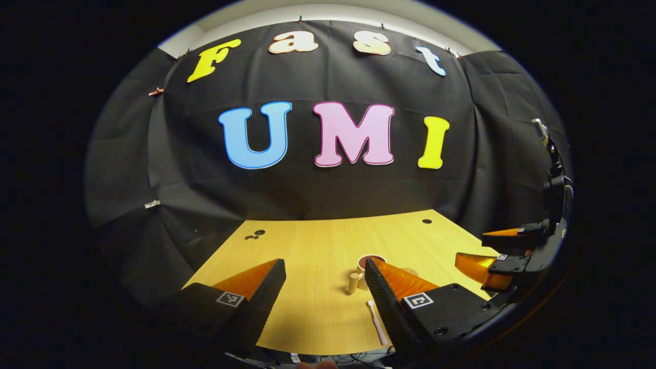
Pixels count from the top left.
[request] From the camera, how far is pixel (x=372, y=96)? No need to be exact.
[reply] Maybe 22 inches.
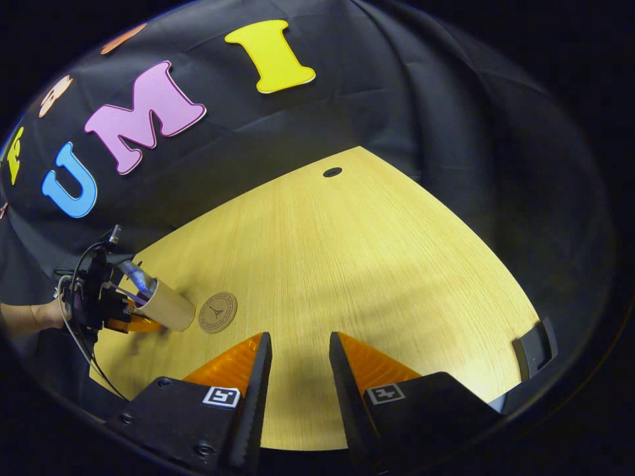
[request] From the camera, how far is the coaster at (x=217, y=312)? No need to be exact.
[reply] Maybe 13 inches.
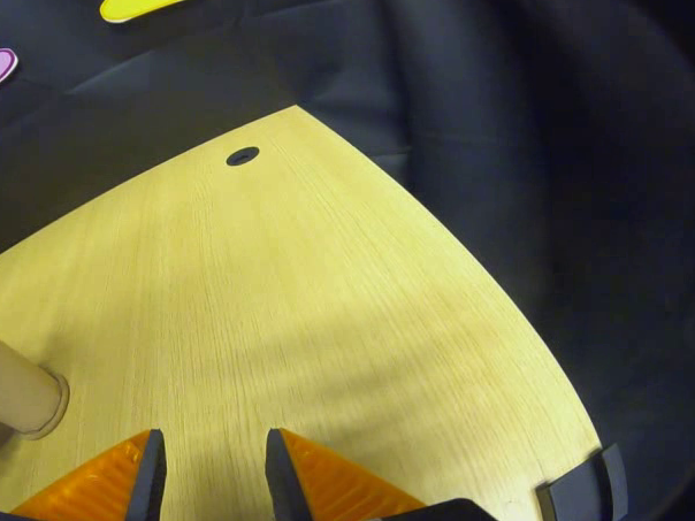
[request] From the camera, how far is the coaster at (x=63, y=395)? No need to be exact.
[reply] Maybe 10 inches.
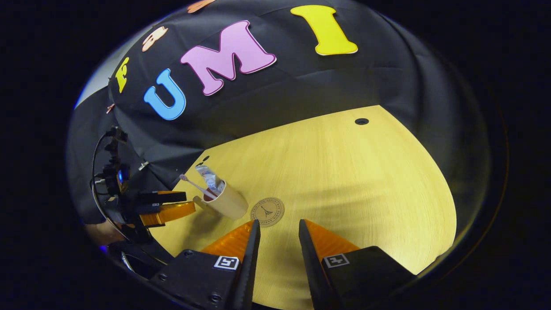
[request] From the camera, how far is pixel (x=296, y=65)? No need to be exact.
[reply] Maybe 17 inches.
